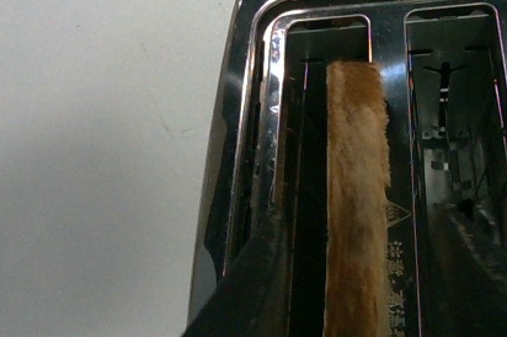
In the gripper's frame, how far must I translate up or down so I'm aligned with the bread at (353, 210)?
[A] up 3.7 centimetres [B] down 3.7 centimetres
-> B
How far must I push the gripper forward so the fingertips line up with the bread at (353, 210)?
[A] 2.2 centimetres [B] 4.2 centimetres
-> B
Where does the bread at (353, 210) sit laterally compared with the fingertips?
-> right 0.9 centimetres
